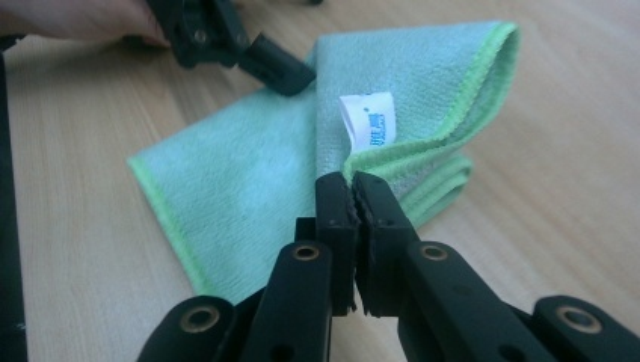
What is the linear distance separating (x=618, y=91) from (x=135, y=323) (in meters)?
0.276

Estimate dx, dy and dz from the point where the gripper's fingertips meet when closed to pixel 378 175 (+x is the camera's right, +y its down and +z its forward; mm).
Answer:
(11, -8, 0)

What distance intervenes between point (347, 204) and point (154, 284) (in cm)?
11.6

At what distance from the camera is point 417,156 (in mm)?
113

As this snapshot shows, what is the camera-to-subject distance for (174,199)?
0.157 metres

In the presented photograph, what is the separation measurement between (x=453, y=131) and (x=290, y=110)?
9.9 cm

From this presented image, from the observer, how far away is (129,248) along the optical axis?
165 millimetres

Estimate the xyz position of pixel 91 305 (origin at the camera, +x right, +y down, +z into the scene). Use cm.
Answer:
(-10.7, 5.9, 15.3)

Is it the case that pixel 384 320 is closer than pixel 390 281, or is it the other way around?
pixel 390 281

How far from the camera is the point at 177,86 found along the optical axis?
0.725ft

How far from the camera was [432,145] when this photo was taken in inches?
4.40

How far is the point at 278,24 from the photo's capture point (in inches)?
9.55

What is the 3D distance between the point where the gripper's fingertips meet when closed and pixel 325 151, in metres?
0.039

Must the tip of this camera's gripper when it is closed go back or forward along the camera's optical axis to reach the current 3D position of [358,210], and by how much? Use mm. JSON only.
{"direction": "back", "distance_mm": 23}

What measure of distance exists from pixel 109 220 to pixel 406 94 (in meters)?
0.164

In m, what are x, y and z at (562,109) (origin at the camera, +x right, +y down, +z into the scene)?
(0.133, -0.039, 0.179)

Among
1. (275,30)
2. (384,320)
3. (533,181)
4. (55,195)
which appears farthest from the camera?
(275,30)

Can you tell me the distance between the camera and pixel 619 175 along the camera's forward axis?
15.7 centimetres

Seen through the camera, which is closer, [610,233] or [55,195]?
[610,233]

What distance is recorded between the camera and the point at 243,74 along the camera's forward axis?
8.65 inches

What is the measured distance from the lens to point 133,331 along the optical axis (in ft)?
0.477

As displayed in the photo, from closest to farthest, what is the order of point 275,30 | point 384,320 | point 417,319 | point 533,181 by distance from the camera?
point 417,319 → point 384,320 → point 533,181 → point 275,30

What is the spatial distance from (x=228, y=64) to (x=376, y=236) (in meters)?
0.135

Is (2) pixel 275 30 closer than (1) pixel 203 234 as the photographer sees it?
No

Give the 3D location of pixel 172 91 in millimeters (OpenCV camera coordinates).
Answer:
(-98, -60, 219)

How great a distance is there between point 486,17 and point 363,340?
0.724 ft

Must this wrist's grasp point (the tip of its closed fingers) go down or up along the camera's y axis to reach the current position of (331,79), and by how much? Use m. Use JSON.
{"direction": "up", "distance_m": 0.057}
